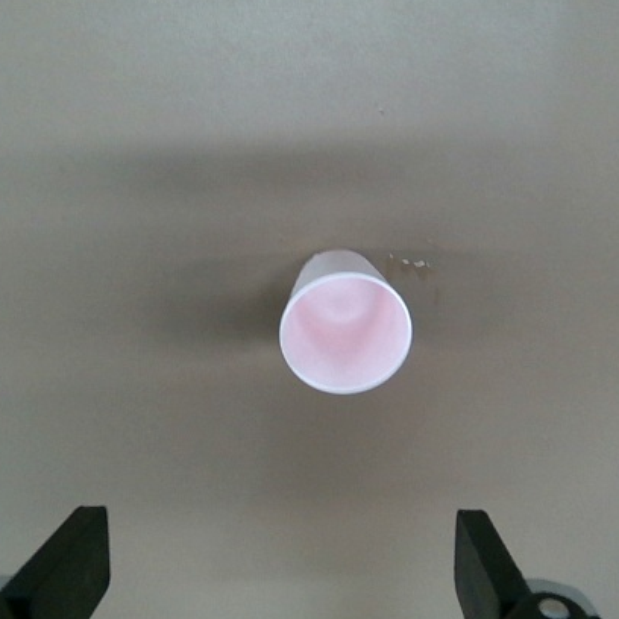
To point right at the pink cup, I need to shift 0.03 metres to the right and 0.02 metres up.
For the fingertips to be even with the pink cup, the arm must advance 0.25 metres.
